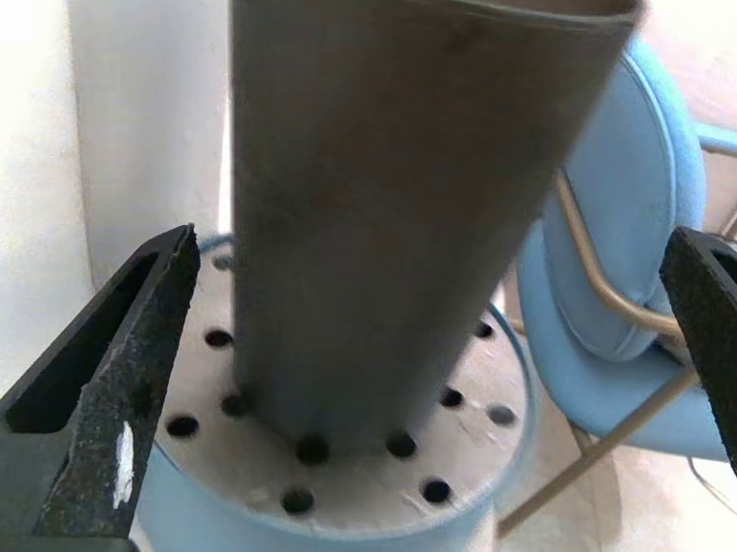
- distance from camera to the cup near (x=390, y=158): 10.6 cm
- distant one of the surface at (x=428, y=94), the surface at (x=611, y=533): the surface at (x=611, y=533)
- the surface at (x=147, y=288)/the surface at (x=368, y=356) farther from lens: the surface at (x=368, y=356)
- the surface at (x=610, y=513) depth (from camera): 108.7 cm
- the surface at (x=100, y=90) depth: 12.5 cm
- sensor-to-surface at (x=51, y=243) distance: 13.1 cm
- the cup near (x=390, y=158)–the surface at (x=368, y=356) distance: 5.0 cm
